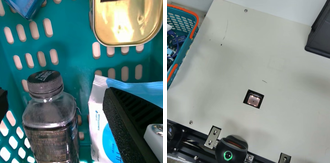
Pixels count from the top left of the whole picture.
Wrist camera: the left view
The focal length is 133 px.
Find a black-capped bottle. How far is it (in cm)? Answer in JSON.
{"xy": [49, 116], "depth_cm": 14.4}
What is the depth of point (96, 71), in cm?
18.2
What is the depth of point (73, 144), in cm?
16.1
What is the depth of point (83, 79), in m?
0.19
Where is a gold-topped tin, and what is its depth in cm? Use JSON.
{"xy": [129, 22], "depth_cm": 10.9}
